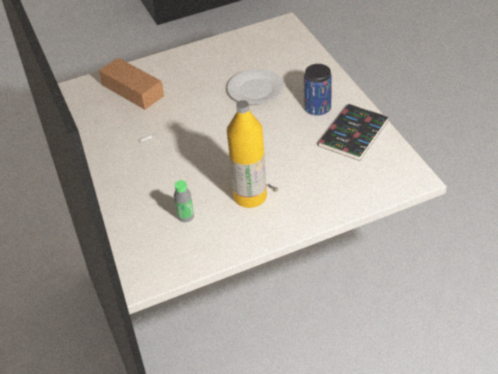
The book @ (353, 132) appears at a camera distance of 2.27 m.
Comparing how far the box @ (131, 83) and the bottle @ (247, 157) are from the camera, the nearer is the bottle.
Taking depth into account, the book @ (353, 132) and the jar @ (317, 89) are 0.16 m apart.
